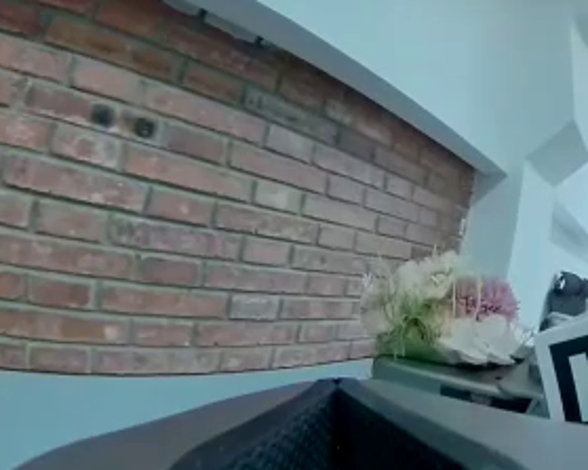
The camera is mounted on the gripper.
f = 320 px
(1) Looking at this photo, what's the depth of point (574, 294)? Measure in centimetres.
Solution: 185.3 cm.
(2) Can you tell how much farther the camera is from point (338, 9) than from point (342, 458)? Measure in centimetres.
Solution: 41.1 cm.
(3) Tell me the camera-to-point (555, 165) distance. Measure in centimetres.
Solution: 97.0 cm.
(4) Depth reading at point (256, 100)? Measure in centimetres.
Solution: 60.4 cm.
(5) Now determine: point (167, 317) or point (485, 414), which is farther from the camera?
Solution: Point (167, 317).
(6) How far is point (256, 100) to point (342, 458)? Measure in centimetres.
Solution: 61.9 cm.
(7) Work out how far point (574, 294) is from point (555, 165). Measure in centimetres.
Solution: 158.4 cm.
